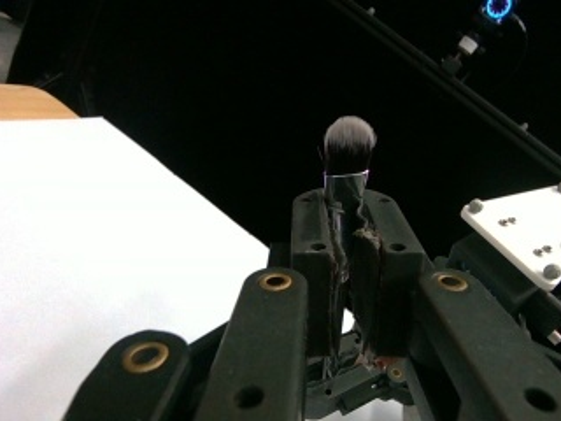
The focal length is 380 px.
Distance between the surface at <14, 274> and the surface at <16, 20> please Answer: Straight line: 250.8 cm.
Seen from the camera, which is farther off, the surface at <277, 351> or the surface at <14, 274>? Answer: I'd go with the surface at <14, 274>.
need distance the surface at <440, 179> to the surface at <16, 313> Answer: About 99.7 cm.
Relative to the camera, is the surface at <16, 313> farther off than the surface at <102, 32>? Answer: no
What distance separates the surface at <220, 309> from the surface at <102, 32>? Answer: It comes to 126.1 cm.
